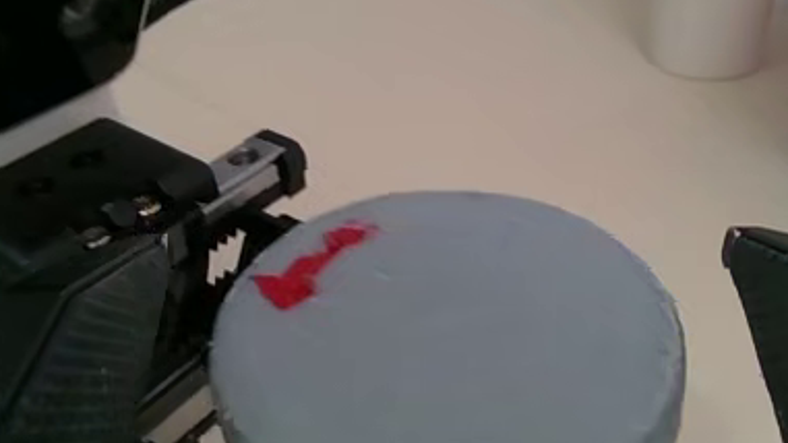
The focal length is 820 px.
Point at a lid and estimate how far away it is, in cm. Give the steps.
Location: (441, 367)
Opposite edges: (214, 385), (683, 385)
Span in the image = 683 - 214 = 469 px
True span ~ 4.5 cm
Distance = focal length * true span / span in the image = 820 * 4.5 / 469 = 7.9 cm
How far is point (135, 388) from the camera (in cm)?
8.8
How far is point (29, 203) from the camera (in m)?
0.127
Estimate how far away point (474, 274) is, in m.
0.089
